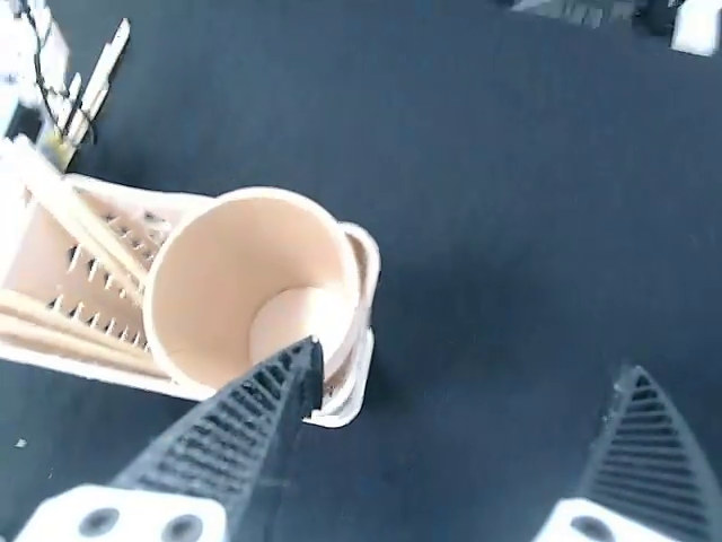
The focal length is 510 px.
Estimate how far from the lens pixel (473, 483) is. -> That's 321 mm.
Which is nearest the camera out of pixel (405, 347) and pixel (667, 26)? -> pixel (405, 347)
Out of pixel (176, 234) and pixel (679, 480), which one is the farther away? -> pixel (176, 234)
